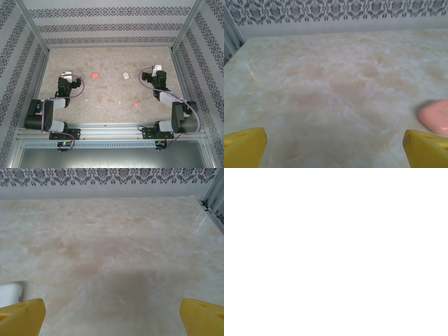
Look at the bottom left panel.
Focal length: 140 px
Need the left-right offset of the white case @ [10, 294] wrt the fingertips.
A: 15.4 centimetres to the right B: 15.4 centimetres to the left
B
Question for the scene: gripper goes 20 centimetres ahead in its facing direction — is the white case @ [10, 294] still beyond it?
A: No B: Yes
A
